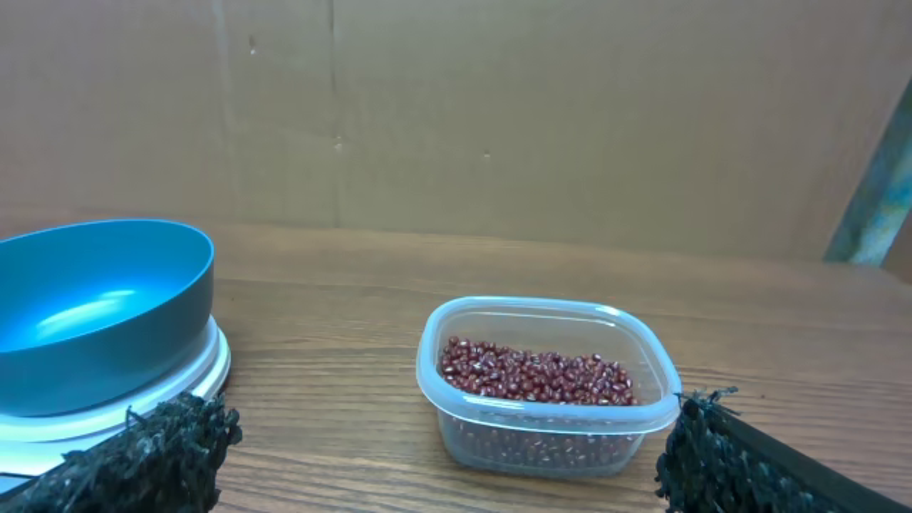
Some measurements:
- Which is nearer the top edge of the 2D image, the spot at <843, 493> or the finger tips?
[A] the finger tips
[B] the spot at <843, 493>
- A
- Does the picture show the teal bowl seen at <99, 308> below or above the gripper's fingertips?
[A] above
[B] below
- A
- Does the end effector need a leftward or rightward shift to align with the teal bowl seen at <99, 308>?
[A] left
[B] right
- A
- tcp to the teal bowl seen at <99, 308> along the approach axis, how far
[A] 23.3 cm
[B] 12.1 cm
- A
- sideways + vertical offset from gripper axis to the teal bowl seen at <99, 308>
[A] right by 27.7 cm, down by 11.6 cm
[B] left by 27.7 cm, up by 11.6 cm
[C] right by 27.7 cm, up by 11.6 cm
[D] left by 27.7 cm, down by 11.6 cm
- D
